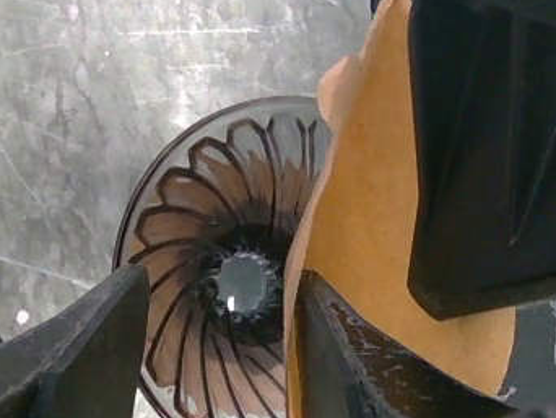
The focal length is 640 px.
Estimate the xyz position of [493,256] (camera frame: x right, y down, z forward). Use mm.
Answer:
(42, 9, 126)

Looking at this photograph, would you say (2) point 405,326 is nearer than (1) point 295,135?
Yes

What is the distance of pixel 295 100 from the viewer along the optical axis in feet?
0.615

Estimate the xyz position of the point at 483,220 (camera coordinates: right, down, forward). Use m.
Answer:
(0.040, 0.002, 0.126)

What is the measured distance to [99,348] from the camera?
10.7cm

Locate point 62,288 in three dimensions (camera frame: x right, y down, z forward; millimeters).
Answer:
(-121, 45, 352)

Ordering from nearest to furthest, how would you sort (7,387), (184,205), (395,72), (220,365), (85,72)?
1. (7,387)
2. (395,72)
3. (184,205)
4. (220,365)
5. (85,72)

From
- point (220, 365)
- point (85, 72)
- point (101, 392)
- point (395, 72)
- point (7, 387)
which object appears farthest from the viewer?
point (85, 72)

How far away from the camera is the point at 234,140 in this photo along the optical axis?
0.632ft

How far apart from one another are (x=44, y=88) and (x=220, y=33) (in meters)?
0.112

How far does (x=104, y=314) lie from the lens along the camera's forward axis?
11.2 centimetres

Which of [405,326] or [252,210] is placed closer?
[405,326]

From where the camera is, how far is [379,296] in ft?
0.494

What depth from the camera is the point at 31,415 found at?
0.080m

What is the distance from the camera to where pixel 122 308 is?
0.123m

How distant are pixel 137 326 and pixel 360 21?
336 millimetres

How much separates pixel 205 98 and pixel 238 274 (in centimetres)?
17.1

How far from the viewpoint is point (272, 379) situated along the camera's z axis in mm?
231

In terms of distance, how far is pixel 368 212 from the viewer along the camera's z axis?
0.146m

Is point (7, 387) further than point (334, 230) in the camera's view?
No

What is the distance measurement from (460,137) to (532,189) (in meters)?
0.019

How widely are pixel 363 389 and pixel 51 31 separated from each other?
0.344m

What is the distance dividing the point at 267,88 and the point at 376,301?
0.888ft
